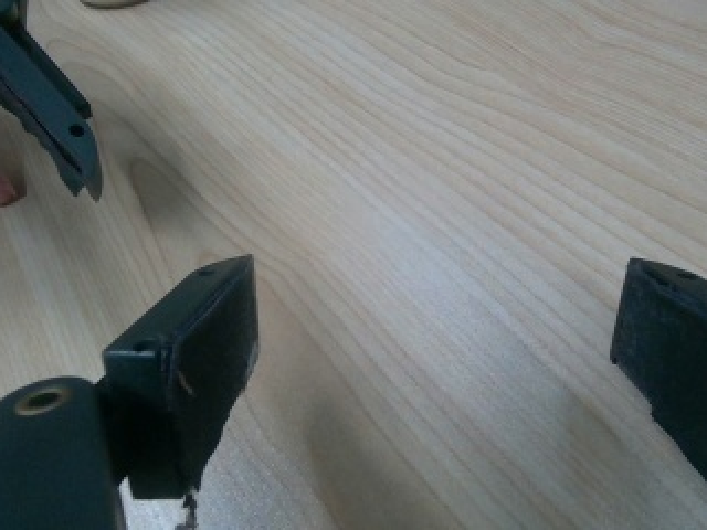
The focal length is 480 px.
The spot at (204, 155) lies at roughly 7.0 inches from the camera.
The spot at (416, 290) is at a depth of 5.2 inches.
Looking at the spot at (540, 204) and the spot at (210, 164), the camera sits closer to the spot at (540, 204).
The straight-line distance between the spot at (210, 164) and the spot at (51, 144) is 2.3 inches.
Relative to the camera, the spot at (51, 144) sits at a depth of 4.8 inches.
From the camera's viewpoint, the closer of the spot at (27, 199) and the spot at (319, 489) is the spot at (319, 489).
